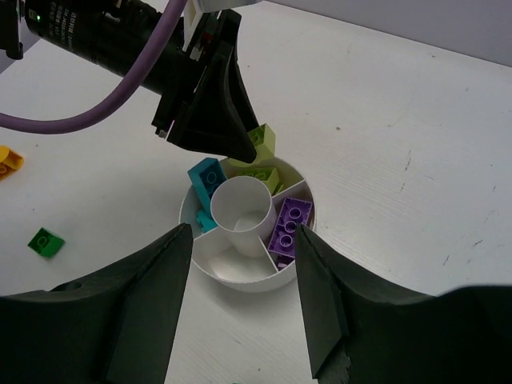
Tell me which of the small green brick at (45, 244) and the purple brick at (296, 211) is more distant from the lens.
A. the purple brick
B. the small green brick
B
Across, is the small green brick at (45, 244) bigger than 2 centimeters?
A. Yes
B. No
A
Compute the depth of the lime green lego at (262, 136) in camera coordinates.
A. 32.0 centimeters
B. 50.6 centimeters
A
